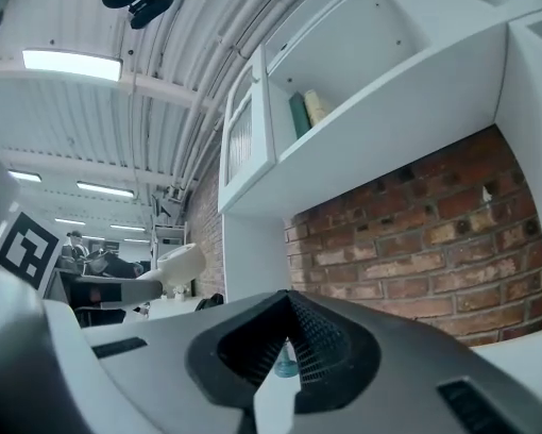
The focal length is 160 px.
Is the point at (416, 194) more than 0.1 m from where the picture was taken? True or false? true
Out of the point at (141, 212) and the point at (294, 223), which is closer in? point at (294, 223)
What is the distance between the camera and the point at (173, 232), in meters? 2.9
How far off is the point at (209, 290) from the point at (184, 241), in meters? 1.7
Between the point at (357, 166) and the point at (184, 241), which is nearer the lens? point at (357, 166)
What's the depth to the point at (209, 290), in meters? 1.7
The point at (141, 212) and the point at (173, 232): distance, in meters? 1.5
